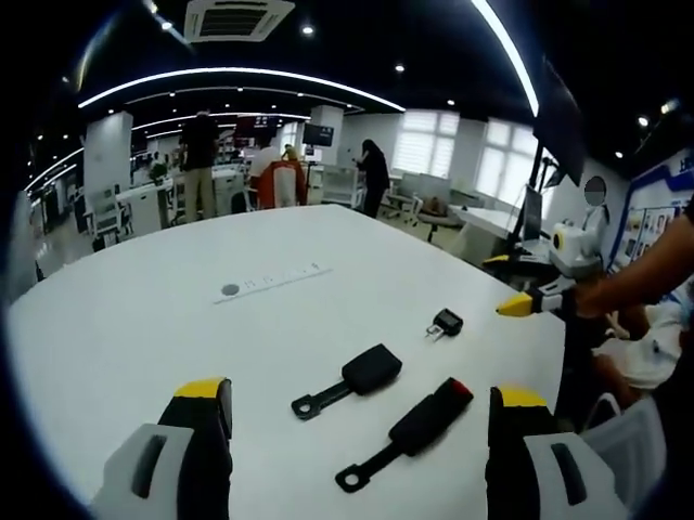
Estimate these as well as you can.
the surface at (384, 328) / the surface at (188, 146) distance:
2.8 metres
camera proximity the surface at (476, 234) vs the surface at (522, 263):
The surface at (522, 263)
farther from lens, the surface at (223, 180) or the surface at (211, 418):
The surface at (223, 180)
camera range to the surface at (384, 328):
0.4 metres
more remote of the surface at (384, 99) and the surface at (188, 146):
The surface at (384, 99)
